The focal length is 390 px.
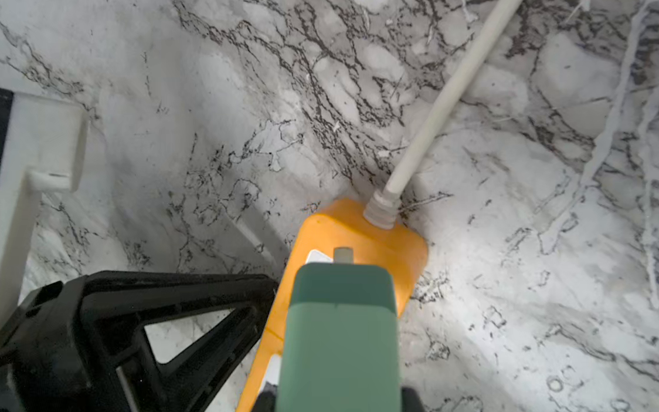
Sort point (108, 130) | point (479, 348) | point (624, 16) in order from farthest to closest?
point (108, 130), point (479, 348), point (624, 16)

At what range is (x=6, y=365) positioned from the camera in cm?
12.5

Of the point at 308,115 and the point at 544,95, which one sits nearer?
the point at 544,95

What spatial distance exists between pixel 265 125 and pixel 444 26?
0.297 ft

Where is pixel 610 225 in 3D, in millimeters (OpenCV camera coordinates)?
(103, 6, 143)

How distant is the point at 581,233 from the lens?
0.482 feet

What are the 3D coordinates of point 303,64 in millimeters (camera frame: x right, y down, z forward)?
(-12, -61, 179)

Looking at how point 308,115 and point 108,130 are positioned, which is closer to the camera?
point 308,115

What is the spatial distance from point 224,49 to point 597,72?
0.160 meters

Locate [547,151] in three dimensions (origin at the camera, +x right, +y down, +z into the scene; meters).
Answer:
(0.083, -0.019, 0.147)

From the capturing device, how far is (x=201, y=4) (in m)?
0.194

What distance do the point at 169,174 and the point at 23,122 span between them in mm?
88

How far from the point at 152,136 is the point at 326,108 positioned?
10.5cm

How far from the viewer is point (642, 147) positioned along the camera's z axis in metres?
0.136

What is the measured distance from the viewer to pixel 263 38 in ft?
0.605

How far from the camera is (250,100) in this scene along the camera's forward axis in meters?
0.192

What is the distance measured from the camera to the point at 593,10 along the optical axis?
135mm

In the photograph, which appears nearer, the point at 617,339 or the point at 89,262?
the point at 617,339

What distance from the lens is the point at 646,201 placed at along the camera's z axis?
13.8cm

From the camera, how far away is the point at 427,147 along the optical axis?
0.524ft

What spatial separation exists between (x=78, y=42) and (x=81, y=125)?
12.6 centimetres

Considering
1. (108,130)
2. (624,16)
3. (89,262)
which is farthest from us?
(89,262)

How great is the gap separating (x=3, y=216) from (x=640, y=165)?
0.219 meters
